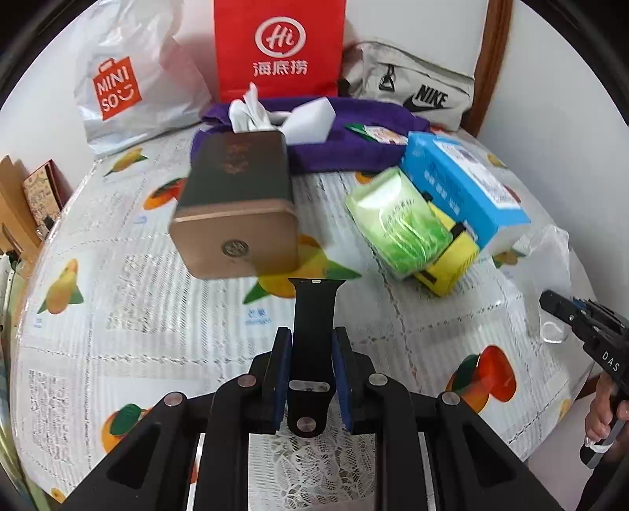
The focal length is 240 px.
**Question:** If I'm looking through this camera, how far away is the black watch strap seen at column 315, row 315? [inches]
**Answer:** Its depth is about 4.9 in.

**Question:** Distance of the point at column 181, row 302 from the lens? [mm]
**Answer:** I'd estimate 156 mm.

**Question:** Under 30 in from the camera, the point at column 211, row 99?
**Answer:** Yes.

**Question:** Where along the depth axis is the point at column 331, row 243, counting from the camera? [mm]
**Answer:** Close to 199 mm.

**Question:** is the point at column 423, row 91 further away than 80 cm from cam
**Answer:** No.

